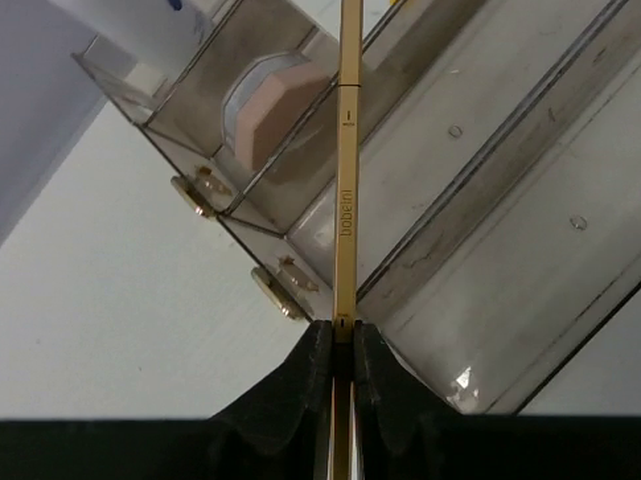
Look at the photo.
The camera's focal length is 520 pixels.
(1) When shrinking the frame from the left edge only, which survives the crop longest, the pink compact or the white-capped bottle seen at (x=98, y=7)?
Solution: The pink compact
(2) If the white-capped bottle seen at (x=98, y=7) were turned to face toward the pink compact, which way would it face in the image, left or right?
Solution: Right
